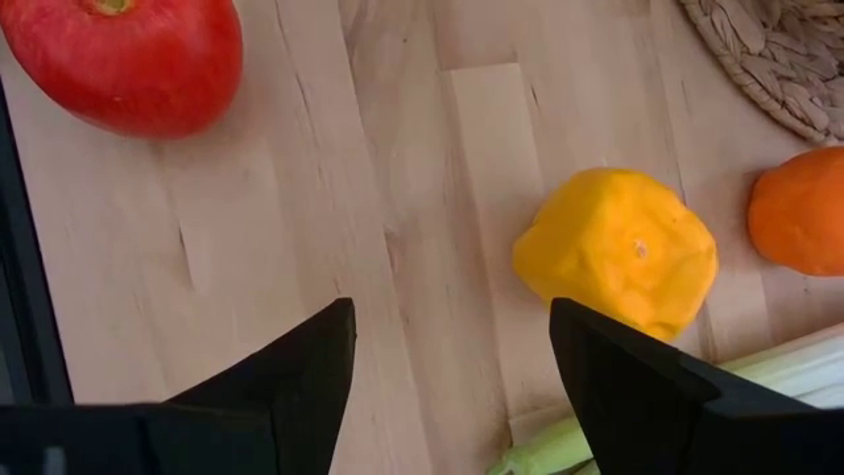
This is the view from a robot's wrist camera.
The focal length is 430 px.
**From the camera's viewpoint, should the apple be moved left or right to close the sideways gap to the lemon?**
right

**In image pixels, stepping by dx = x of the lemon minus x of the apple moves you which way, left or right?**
right

